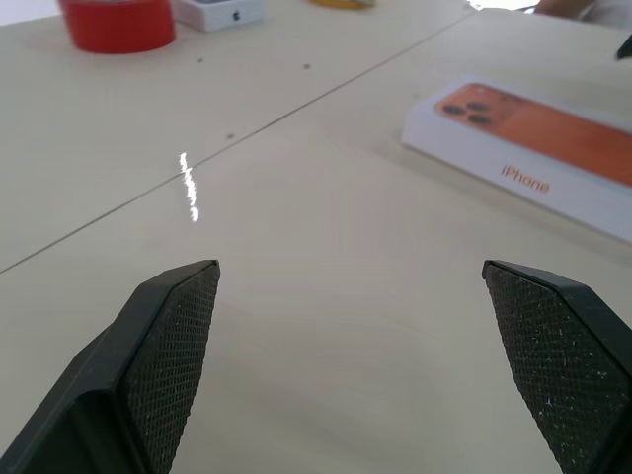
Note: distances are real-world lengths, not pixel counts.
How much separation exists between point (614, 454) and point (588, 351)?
16 mm

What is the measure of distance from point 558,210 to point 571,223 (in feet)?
0.037

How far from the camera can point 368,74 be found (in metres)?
0.400

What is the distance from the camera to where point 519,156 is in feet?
0.816

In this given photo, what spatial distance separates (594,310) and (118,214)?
0.234 m

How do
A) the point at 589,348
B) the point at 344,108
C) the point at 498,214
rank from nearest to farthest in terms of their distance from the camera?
1. the point at 589,348
2. the point at 498,214
3. the point at 344,108

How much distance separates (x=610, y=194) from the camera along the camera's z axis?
8.88 inches

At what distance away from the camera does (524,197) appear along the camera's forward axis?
0.857ft

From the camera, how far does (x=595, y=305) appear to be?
70mm

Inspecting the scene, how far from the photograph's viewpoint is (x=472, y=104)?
294mm

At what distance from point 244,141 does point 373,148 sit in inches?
3.88

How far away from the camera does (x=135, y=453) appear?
0.199 feet

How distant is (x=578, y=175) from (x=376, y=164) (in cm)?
12.6

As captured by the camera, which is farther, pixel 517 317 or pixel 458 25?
pixel 458 25

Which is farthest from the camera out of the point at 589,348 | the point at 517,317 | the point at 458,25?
the point at 458,25

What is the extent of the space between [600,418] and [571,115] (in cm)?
29.6

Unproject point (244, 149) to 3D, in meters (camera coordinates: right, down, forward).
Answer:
(-0.053, -0.065, 0.286)

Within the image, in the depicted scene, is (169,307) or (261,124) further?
(261,124)

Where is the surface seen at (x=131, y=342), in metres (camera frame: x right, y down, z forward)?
(-0.030, 0.017, 0.062)

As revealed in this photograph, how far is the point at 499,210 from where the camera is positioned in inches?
9.89

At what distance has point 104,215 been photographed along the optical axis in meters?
0.230

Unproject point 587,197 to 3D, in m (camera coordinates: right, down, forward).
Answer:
(0.164, -0.025, 0.233)

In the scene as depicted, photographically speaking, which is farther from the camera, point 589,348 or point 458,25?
point 458,25
